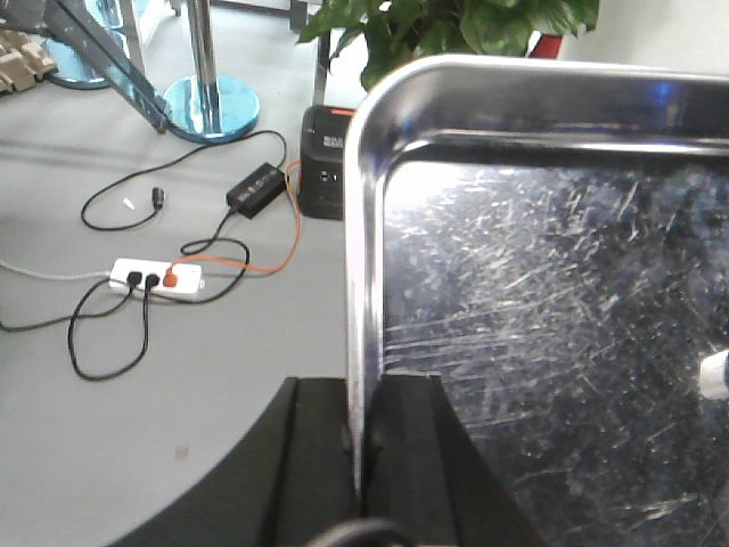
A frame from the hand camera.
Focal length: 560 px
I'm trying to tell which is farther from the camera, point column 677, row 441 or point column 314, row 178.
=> point column 314, row 178
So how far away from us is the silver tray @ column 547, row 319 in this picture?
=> ~19 centimeters
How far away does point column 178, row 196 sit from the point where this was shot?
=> ~158 centimeters
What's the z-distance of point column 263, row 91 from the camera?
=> ~190 centimeters
